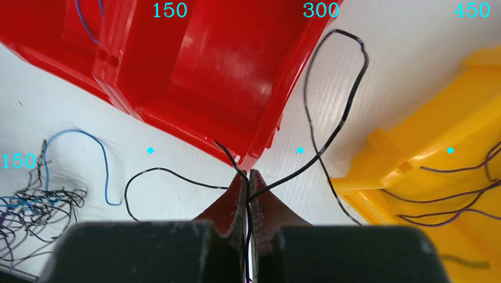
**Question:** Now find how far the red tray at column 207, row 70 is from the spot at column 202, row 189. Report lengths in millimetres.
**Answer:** 127 mm

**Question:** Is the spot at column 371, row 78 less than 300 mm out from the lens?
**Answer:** Yes

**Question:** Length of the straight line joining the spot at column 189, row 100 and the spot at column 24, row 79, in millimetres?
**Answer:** 196 mm

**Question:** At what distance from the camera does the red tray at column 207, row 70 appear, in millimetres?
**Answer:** 233 mm

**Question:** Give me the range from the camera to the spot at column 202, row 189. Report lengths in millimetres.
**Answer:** 279 mm

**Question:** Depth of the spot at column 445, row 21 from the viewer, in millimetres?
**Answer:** 192 mm

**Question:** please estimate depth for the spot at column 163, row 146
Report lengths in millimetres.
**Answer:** 271 mm

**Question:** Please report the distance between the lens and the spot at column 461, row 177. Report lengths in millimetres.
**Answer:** 220 mm

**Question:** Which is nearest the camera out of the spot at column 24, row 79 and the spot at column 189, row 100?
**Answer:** The spot at column 189, row 100

